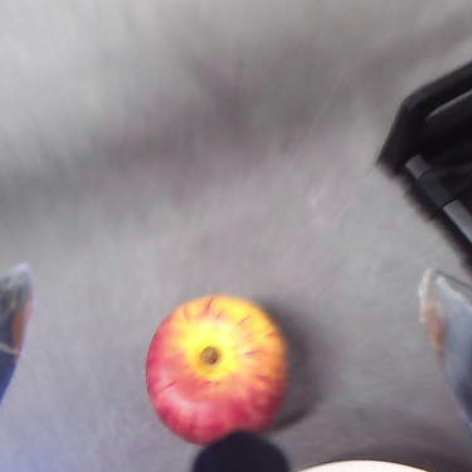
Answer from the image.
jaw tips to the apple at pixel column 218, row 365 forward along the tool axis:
10.0 cm
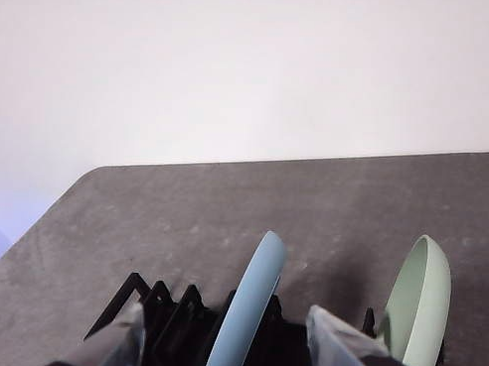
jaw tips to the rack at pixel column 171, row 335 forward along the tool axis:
35.4 cm
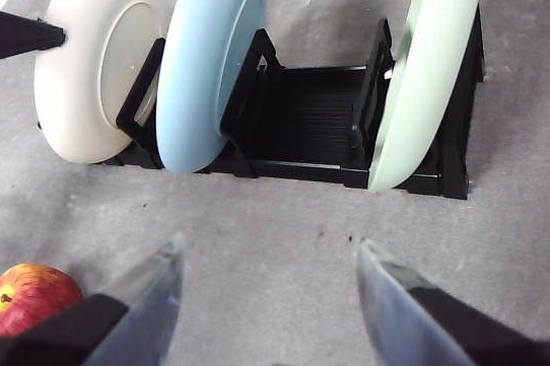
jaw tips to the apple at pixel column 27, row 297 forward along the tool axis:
19.7 cm
